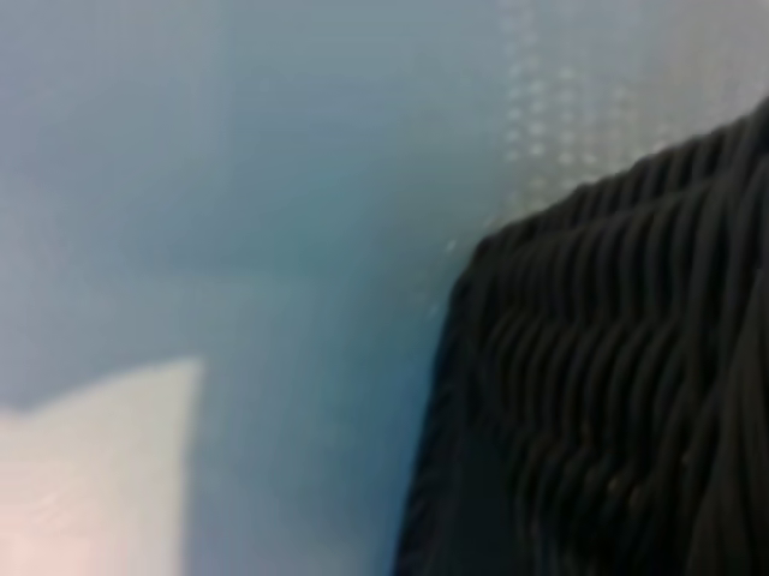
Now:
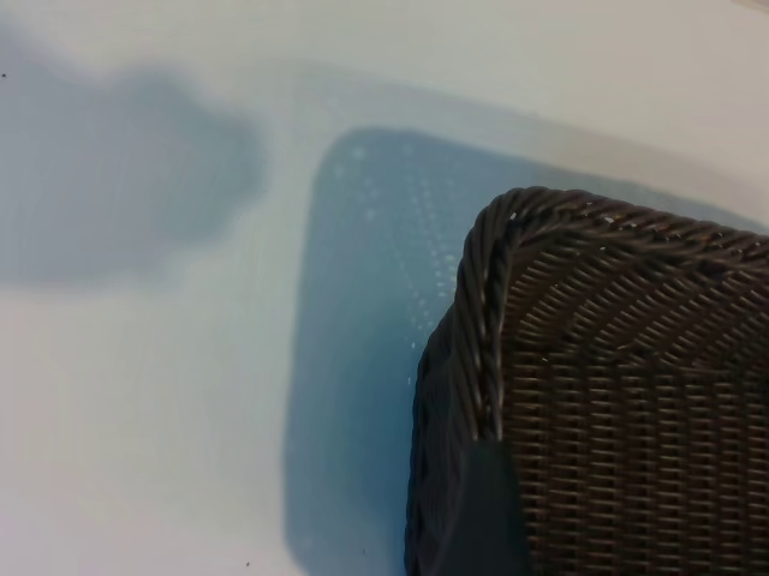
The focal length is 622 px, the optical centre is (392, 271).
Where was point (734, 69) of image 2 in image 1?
out of view
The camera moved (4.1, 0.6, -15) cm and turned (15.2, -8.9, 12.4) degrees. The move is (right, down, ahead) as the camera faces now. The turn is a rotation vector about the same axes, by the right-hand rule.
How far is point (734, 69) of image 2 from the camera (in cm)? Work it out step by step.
Match in image 1: out of view, so can't triangulate
Depth by eye ≈ 29.2 cm
